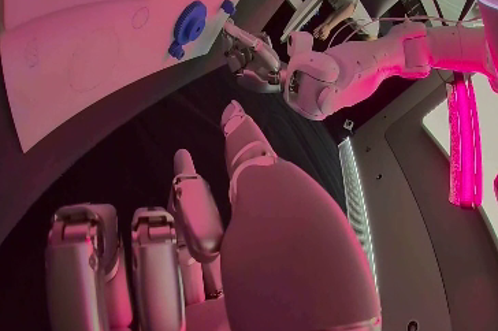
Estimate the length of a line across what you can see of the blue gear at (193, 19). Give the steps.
Physical span ≈ 5.7 cm
Opposite edges: (179, 41), (203, 4)
Span in the image = √((203 − 179)² + (41 − 4)²) = 44 px
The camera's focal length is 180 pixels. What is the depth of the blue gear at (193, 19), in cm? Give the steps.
Distance = focal length × physical span ÷ span in the image = 180 × 5.7 ÷ 44 = 23.3 cm
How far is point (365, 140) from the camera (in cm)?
212.3
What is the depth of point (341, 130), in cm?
244.4
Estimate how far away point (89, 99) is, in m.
0.17
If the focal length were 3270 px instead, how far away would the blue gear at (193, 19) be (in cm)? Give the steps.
Distance = focal length × physical span ÷ span in the image = 3270 × 5.7 ÷ 44 = 423.6 cm
